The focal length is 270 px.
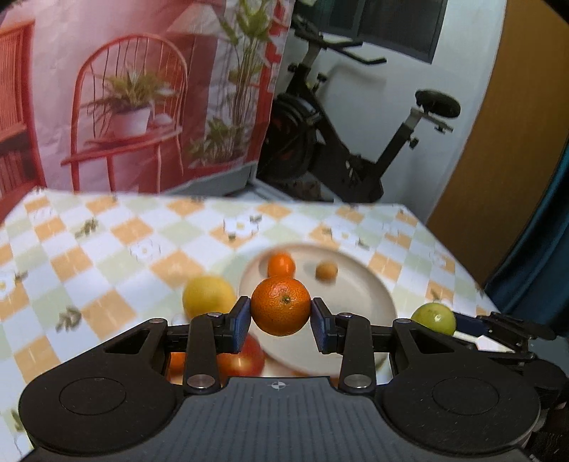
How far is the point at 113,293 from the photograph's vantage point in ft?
0.888

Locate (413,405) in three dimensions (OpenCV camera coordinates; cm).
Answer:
(3.1, 3.8, 4.8)

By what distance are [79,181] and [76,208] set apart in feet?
1.261

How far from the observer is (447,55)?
0.874m

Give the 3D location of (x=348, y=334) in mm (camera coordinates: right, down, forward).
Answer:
(25, 34, 90)

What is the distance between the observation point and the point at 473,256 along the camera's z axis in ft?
2.403

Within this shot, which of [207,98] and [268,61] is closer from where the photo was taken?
[207,98]

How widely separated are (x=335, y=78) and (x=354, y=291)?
1391 millimetres

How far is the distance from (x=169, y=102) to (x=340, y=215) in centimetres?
69.1

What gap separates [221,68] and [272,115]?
18.95 inches

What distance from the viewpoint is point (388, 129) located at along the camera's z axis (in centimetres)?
125.1

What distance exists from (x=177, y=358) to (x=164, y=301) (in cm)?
9.7

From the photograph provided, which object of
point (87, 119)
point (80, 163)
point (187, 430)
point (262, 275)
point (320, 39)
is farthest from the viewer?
point (320, 39)

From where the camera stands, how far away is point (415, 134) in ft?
3.906

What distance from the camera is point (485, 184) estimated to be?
630 millimetres

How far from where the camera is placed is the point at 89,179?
662mm

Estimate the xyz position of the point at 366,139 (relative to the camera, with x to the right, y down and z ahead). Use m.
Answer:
(0.484, -0.561, 1.345)

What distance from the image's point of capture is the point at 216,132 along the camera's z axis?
1.022 m

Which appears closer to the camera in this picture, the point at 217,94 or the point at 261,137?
the point at 217,94

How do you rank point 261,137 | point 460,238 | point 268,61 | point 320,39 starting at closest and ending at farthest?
1. point 460,238
2. point 320,39
3. point 268,61
4. point 261,137

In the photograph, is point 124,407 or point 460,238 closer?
point 124,407

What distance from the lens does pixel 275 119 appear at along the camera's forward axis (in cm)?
129.1

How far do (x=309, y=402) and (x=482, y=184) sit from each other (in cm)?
88.2
